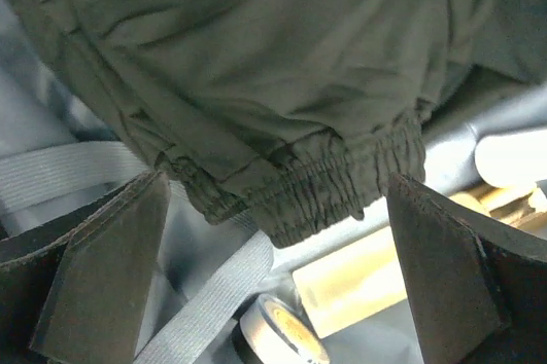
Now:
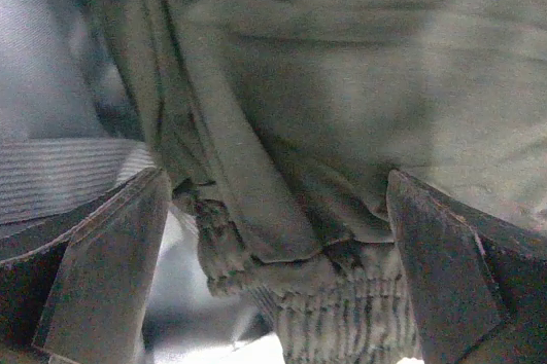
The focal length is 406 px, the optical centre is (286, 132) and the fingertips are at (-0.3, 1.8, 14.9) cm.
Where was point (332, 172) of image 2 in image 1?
[248, 103]
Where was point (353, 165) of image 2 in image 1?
[256, 91]
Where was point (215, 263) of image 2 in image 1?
[200, 198]
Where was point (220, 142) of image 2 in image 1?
[166, 117]
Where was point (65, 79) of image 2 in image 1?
[41, 118]
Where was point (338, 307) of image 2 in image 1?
[288, 190]
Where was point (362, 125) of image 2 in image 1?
[250, 62]
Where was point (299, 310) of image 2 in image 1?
[261, 201]
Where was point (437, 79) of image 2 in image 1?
[284, 9]
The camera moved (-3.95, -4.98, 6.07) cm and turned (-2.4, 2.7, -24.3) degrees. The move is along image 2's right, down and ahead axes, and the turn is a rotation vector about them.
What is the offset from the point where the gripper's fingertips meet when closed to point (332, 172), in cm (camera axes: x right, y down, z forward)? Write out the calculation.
In image 1: (248, 103)
Lens distortion: small
With the camera's turn undone = (248, 103) rotated by (2.4, -2.7, 24.3) degrees = (248, 69)
Shift in y = 69 - 172 = -103 px
Pixels from centre = 69 - 132 = -63 px
Depth = (focal length * move down - pixels from centre * move ahead) / shift = (406 * (-4.98) - (-63) * 6.07) / (-103) = (-2021.88 - (-382.41)) / (-103) = -1639.47 / (-103) = 15.9 cm
Right of the camera = (x - centre x) * depth / focal length = (332 - 286) * 15.9 / 406 = 1.8 cm
Down from the camera = (y - centre y) * depth / focal length = (172 - 132) * 15.9 / 406 = 1.6 cm
From the fingertips = (right, down, depth) - fingertips = (1.8, 1.6, 15.9) - (-0.3, 1.8, 14.9) = (2.1, -0.2, 1.0) cm
Between the fingers? maybe
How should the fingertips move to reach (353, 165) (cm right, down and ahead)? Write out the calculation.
In image 1: (256, 91)
Lens distortion: small
With the camera's turn undone = (256, 91) rotated by (2.4, -2.7, 24.3) degrees = (260, 61)
Shift in y = 61 - 165 = -104 px
Pixels from centre = 61 - 132 = -71 px
Depth = (focal length * move down - pixels from centre * move ahead) / shift = (406 * (-4.98) - (-71) * 6.07) / (-104) = (-2021.88 - (-430.97)) / (-104) = -1590.91 / (-104) = 15.3 cm
Right of the camera = (x - centre x) * depth / focal length = (353 - 286) * 15.3 / 406 = 2.5 cm
Down from the camera = (y - centre y) * depth / focal length = (165 - 132) * 15.3 / 406 = 1.2 cm
From the fingertips = (right, down, depth) - fingertips = (2.5, 1.2, 15.3) - (-0.3, 1.8, 14.9) = (2.8, -0.6, 0.4) cm
Between the fingers? maybe
